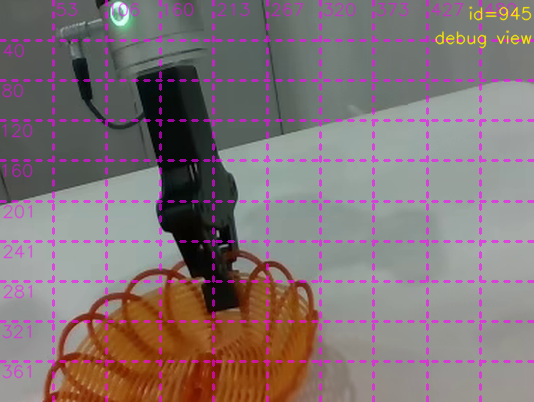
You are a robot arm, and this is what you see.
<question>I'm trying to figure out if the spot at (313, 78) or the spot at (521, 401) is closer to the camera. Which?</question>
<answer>the spot at (521, 401)</answer>
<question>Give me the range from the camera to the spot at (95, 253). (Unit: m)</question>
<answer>0.62 m</answer>
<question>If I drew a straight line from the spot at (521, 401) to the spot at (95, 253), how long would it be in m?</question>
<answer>0.32 m</answer>
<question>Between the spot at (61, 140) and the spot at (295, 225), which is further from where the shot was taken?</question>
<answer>the spot at (61, 140)</answer>
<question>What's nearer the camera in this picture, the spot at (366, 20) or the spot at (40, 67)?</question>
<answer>the spot at (366, 20)</answer>
